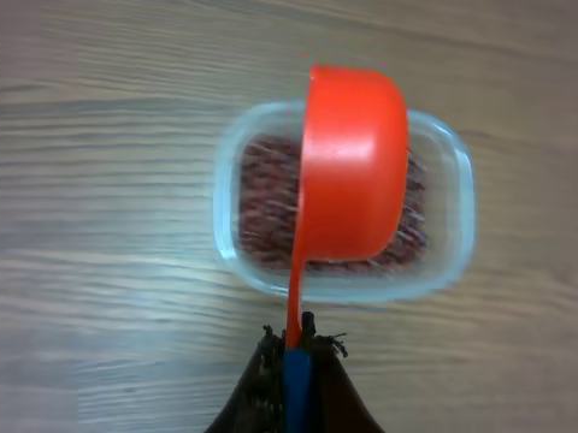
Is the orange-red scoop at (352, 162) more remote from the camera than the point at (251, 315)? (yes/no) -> No.
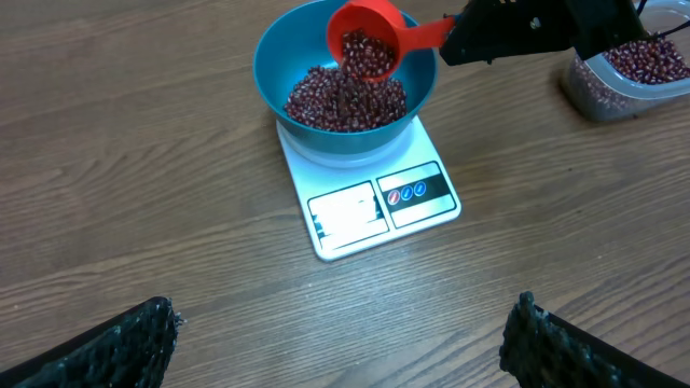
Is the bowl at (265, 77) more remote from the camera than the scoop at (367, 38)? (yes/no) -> Yes.
